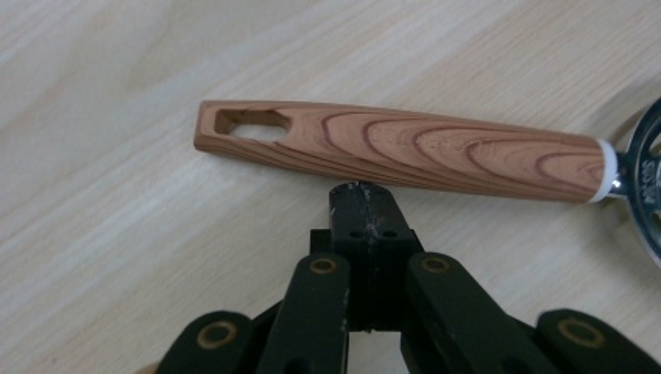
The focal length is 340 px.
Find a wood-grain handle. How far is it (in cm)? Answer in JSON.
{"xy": [406, 147], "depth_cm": 11.2}
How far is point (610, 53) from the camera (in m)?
0.125
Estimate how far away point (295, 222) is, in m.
0.115
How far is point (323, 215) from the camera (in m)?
0.102
